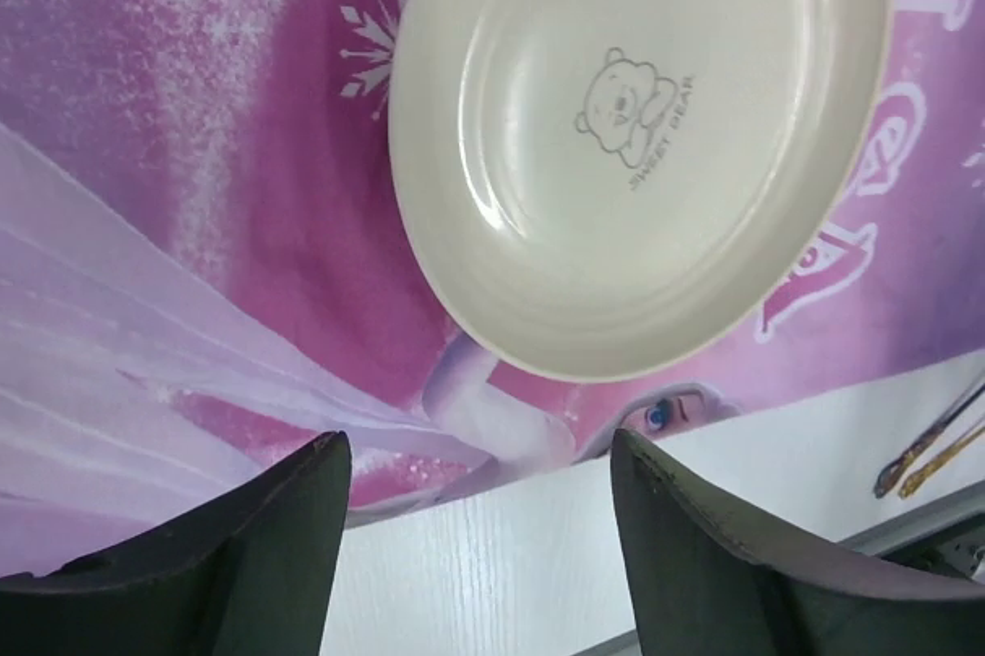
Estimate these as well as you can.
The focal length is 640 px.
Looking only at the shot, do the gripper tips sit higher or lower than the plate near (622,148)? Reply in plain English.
The gripper tips are lower in the shot.

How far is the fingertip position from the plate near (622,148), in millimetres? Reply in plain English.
Straight-line range from the fingertips to the plate near (622,148): 142 millimetres.

